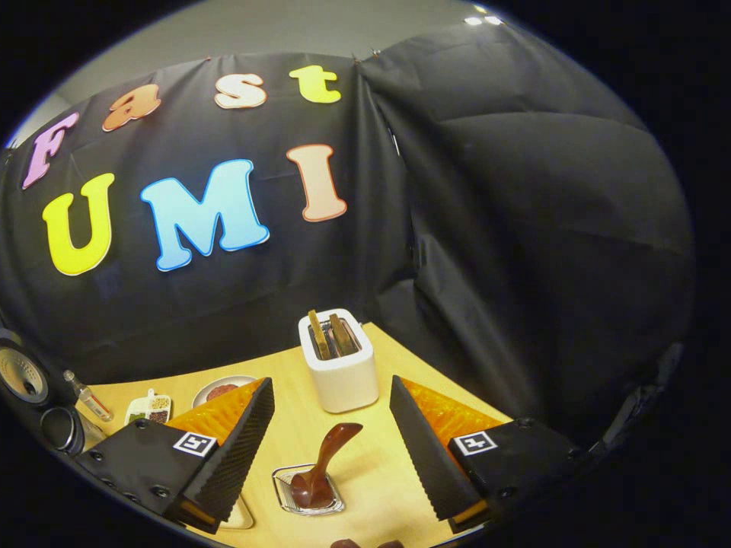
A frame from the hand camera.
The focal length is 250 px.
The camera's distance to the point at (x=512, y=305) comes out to 66.5 cm.
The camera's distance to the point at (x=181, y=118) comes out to 44.2 cm.
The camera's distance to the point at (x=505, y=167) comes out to 55.7 cm.
